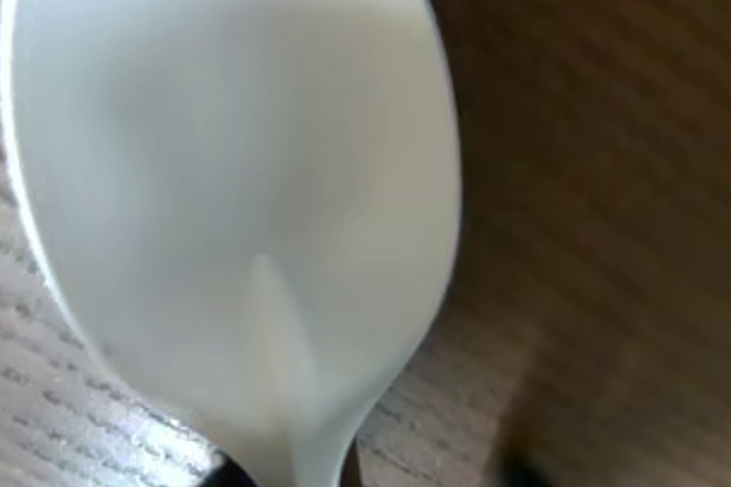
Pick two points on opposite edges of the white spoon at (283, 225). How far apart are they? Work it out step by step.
True size ≈ 4.3 cm
Endpoints: (27, 225), (456, 225)
Size in the image = 456 - 27 = 429 px
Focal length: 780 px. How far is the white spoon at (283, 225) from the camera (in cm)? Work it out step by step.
Depth = focal length · true size / size in the image = 780 · 4.3 / 429 = 7.8 cm
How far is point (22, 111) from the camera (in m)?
0.073
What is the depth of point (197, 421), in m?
0.086
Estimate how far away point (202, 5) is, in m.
0.069
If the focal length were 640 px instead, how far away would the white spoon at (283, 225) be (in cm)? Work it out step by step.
Depth = focal length · true size / size in the image = 640 · 4.3 / 429 = 6.4 cm
